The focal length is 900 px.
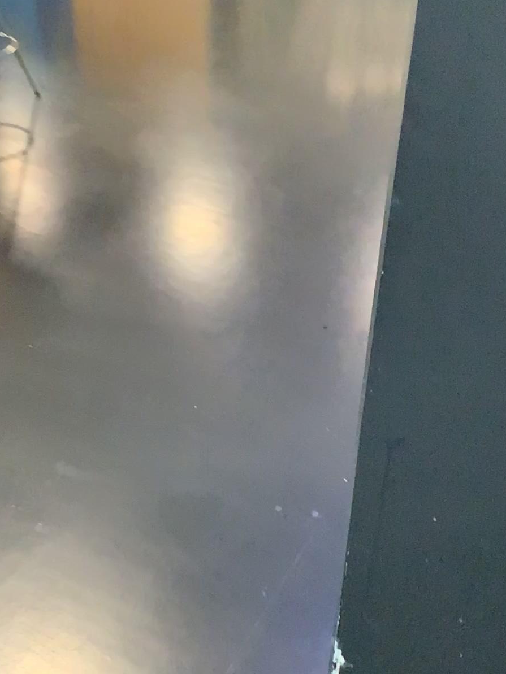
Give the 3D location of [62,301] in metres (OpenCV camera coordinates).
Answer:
(-0.49, -0.09, 2.29)

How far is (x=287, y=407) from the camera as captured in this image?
78.2 inches

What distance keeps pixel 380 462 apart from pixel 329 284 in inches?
55.9

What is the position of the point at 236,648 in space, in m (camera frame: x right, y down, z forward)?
(-0.03, 0.52, 1.48)

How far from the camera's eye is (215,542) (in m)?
1.66

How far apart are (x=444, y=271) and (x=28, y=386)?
4.54 ft

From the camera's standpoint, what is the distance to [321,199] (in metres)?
2.77

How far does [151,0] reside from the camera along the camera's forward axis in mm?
4390

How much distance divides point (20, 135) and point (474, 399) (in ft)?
8.37

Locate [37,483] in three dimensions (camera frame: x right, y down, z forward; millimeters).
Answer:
(-431, 293, 1773)

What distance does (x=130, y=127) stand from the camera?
318 centimetres

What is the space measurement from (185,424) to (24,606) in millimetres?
547

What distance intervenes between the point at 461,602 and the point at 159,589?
0.68 m

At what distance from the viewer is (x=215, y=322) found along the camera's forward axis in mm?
2233

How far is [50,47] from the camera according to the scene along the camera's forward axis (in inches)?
151

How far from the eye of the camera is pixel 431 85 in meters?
0.74

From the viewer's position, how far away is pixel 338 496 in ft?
5.78
